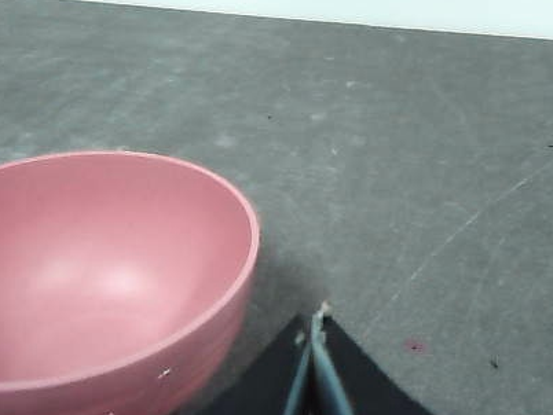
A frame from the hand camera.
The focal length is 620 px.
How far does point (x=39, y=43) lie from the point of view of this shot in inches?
26.2 in

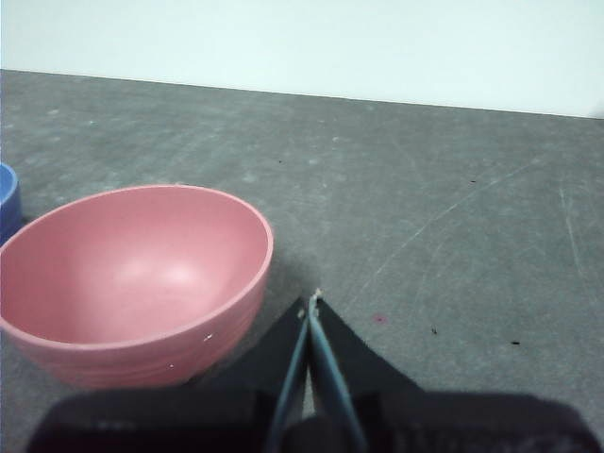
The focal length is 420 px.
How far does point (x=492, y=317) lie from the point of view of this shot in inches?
12.1 in

